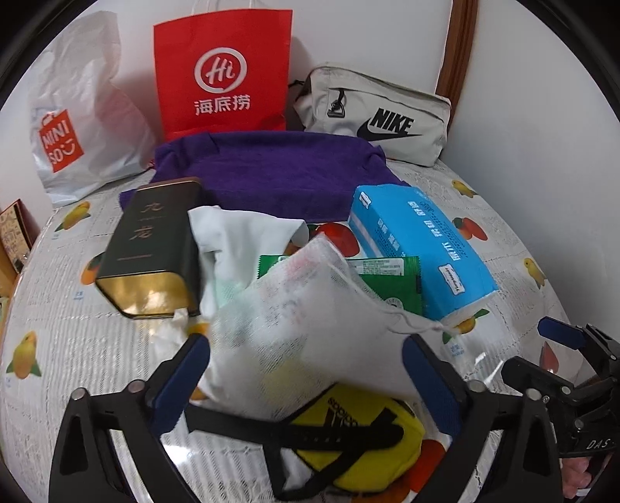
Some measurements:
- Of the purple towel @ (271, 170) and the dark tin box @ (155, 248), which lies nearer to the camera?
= dark tin box
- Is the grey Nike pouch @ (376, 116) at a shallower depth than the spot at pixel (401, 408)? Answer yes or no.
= No
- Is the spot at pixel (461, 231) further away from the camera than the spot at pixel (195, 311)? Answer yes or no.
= Yes
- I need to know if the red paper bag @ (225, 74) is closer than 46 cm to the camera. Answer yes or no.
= Yes
